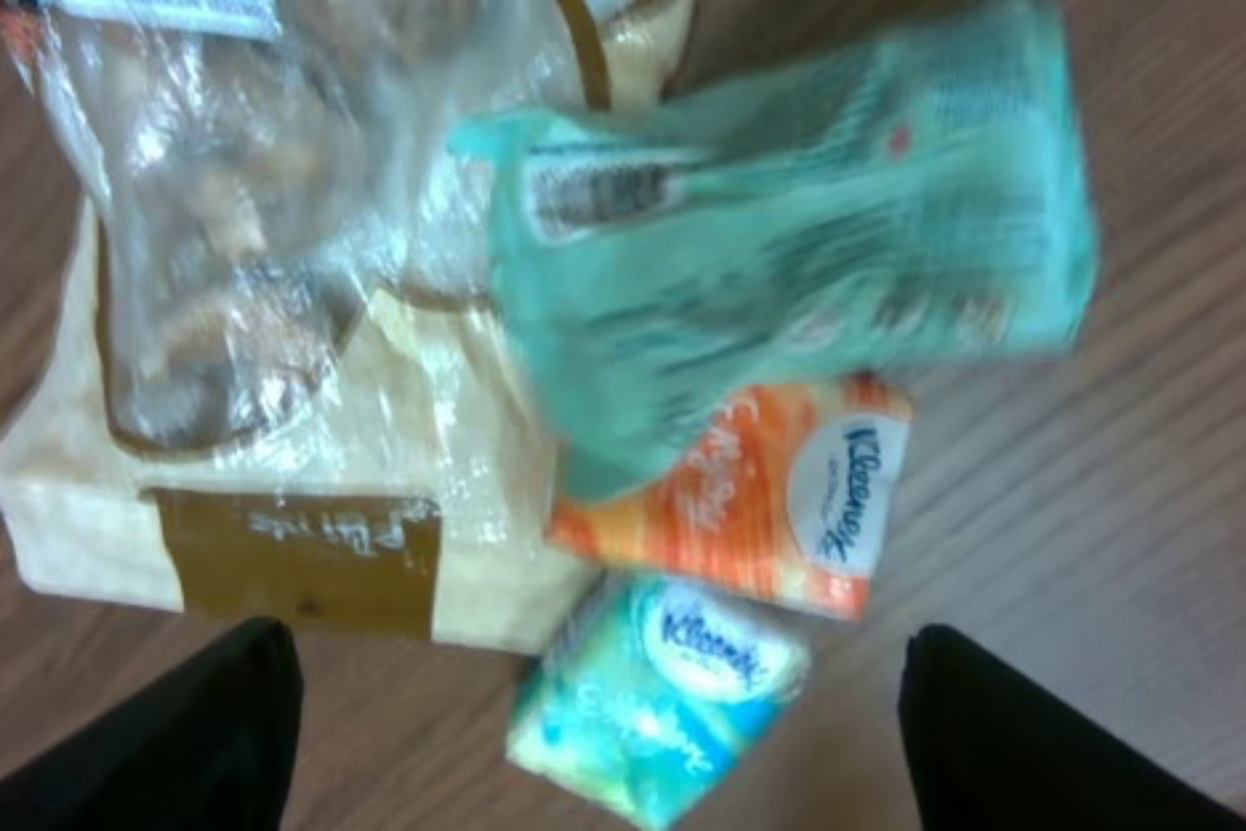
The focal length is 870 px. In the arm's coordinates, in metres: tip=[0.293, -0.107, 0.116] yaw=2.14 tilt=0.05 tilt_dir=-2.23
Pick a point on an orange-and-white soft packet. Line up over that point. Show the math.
Orange-and-white soft packet: pixel (760, 520)
Going straight down, the gripper lands at: (616, 372)
Error right in the image: about 0.031 m
Error up in the image: about -0.037 m
Image right, in the arm's axes = (cos(yaw), sin(yaw)) = (cos(2.14), sin(2.14)) = (-0.539, 0.842)
Image up, in the arm's axes = (-sin(yaw), cos(yaw)) = (-0.842, -0.539)
Move = error right * image right + error up * image up = 0.031 * (-0.539, 0.842) + (-0.037) * (-0.842, -0.539) = (0.014, 0.046) m
Target = tip + move = (0.293, -0.107) + (0.014, 0.046) = (0.307, -0.061) m
Distance to move = sqrt(0.014^2 + 0.046^2) = 0.048 m
Lined up to begin with (within 0.02 m)? 0.048 >= 0.02, so no
